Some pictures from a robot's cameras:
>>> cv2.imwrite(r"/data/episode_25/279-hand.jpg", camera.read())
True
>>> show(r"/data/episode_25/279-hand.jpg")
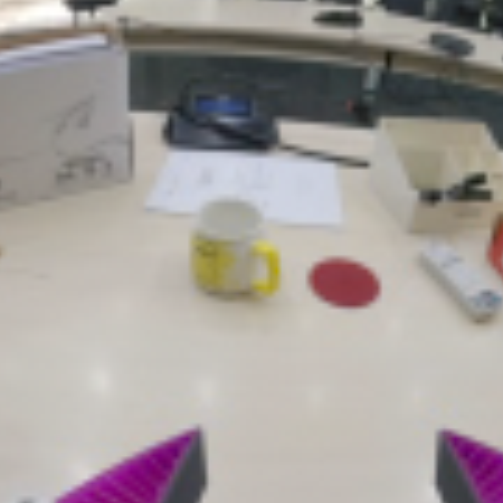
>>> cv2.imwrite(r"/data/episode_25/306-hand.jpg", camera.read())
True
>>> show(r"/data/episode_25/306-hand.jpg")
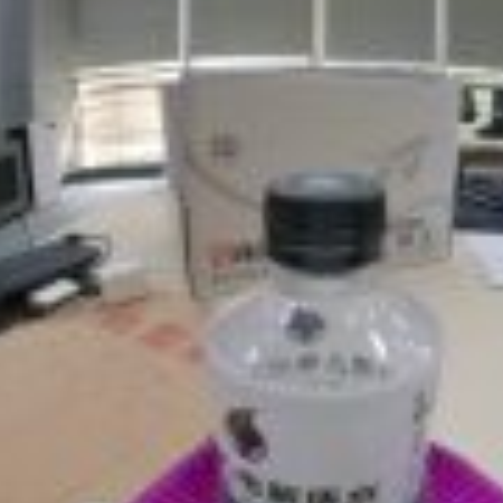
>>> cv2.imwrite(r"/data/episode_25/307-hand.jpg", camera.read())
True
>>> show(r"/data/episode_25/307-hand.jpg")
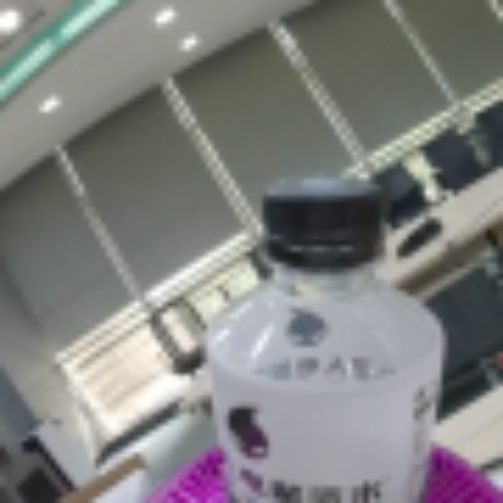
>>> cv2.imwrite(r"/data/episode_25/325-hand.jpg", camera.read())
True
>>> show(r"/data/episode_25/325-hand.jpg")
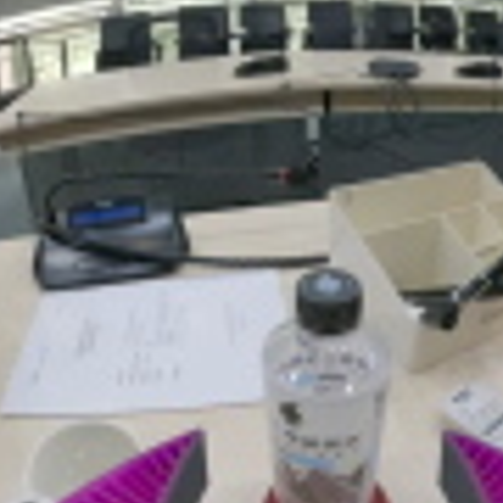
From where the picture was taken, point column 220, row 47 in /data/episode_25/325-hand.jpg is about 4095 millimetres away.
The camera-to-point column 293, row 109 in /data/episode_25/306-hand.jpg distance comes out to 457 millimetres.
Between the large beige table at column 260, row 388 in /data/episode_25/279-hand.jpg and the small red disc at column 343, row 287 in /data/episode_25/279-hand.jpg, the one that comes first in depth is the large beige table.
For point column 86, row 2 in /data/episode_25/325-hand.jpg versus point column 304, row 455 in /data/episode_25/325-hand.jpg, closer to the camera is point column 304, row 455 in /data/episode_25/325-hand.jpg.
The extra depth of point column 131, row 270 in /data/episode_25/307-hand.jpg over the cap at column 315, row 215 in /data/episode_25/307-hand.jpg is 5044 millimetres.
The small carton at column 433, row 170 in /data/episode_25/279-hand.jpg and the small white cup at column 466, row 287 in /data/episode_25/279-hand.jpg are 268 millimetres apart.
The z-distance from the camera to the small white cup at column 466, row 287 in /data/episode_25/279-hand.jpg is 581 millimetres.
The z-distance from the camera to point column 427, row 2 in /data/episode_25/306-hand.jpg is 4607 millimetres.
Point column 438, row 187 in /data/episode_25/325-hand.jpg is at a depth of 545 millimetres.
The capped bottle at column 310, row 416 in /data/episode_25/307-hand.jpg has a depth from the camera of 85 millimetres.
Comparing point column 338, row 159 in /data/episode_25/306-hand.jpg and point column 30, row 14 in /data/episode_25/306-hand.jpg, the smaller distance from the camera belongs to point column 338, row 159 in /data/episode_25/306-hand.jpg.
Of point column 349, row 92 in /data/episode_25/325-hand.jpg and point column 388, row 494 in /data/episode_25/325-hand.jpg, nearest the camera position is point column 388, row 494 in /data/episode_25/325-hand.jpg.
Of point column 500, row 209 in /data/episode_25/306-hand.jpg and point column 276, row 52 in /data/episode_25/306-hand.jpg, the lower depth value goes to point column 500, row 209 in /data/episode_25/306-hand.jpg.
